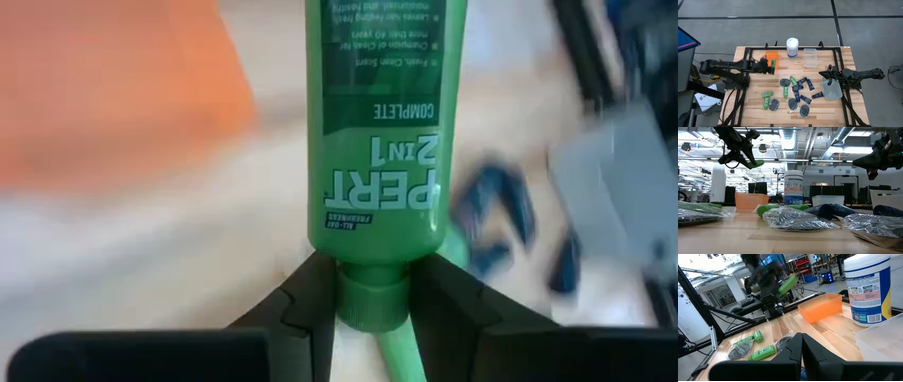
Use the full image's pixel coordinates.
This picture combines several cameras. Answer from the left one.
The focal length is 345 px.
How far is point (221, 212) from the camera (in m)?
0.246
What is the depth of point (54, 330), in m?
0.192
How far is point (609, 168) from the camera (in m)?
0.508
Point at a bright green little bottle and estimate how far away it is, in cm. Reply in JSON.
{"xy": [383, 126], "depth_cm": 7.7}
